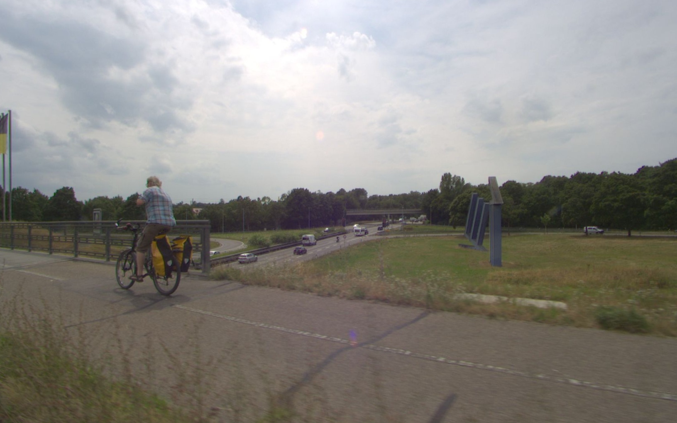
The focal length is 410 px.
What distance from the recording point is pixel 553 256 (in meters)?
73.3

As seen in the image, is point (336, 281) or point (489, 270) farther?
point (489, 270)

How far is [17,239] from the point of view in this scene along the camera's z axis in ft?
52.5

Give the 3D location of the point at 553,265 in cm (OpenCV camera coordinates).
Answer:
(3253, 788, 6259)

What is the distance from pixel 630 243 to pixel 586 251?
11781 millimetres

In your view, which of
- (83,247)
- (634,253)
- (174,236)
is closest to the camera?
(174,236)

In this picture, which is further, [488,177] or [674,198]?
[674,198]

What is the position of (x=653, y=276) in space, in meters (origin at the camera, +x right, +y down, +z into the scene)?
(25.07, 4.94, 32.92)

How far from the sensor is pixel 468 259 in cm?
7473

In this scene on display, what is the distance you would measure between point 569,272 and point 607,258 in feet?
65.7

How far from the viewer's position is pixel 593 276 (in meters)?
41.3

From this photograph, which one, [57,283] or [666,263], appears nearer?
[57,283]

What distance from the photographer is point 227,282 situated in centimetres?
754

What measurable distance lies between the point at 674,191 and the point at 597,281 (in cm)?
6014

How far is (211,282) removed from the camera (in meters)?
7.61

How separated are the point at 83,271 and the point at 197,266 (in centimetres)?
451

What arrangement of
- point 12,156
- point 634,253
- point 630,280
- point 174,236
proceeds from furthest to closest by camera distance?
point 12,156
point 634,253
point 630,280
point 174,236

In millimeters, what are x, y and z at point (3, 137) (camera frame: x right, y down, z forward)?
(-57281, -12168, 68451)

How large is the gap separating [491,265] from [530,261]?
7696mm

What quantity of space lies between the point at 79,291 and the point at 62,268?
330cm

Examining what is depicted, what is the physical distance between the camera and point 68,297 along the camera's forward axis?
6745mm

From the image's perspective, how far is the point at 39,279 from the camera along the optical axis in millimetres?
8535

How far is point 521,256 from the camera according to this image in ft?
251
